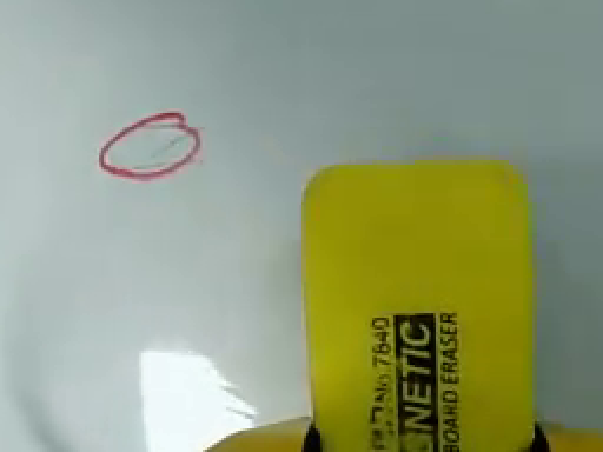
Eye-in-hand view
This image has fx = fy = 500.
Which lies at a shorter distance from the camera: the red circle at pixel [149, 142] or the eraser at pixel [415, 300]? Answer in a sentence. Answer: Comparing the red circle at pixel [149, 142] with the eraser at pixel [415, 300], the nearer to the camera is the eraser.
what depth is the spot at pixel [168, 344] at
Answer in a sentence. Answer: The camera sees the spot at pixel [168, 344] at a depth of 14 cm.
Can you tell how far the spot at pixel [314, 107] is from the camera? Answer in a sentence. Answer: Measured from the camera, the spot at pixel [314, 107] is 14 cm away.
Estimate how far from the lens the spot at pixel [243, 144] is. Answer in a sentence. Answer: The z-distance from the camera to the spot at pixel [243, 144] is 14 cm.
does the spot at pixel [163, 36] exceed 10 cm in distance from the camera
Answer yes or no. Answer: Yes
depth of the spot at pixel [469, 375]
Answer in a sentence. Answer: Looking through the camera, the spot at pixel [469, 375] is about 9 cm away.
